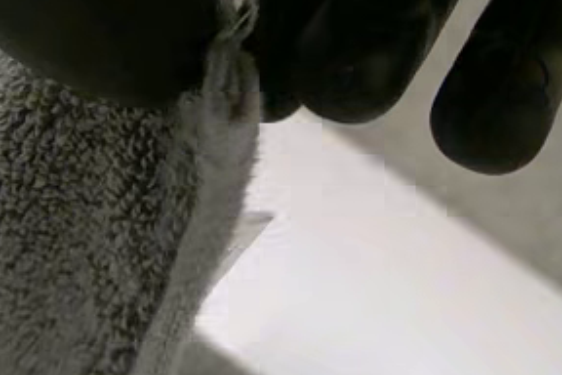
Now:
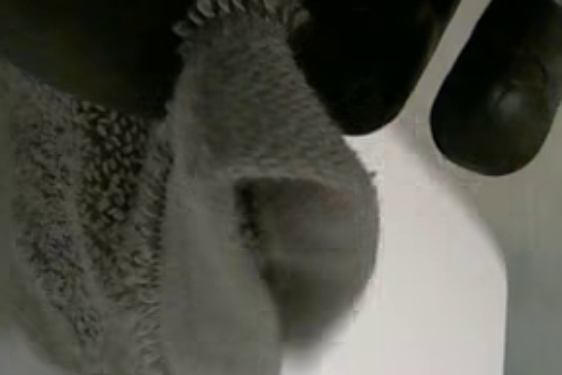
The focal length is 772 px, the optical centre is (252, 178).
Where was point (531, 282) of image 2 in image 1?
out of view
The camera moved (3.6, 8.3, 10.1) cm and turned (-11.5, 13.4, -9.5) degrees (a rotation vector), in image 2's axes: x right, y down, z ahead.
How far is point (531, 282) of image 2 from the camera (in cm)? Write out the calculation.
In image 1: out of view, so can't triangulate
Depth by eye ~ 64.7 cm
